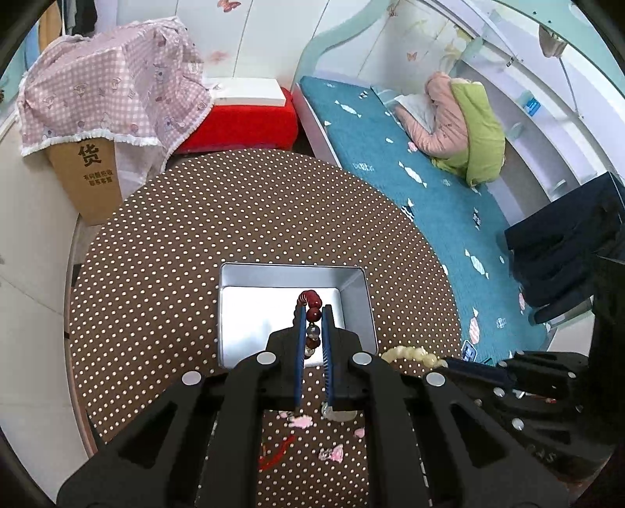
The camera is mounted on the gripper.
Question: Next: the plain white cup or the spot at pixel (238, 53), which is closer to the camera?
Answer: I can't spot any plain white cup.

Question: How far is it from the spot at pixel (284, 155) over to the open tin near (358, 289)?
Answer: 262 millimeters.

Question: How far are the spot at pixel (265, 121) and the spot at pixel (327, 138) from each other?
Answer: 385 millimeters.

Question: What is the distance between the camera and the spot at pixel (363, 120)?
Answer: 1078 millimeters.

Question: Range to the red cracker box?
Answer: This photo doesn't show any red cracker box.

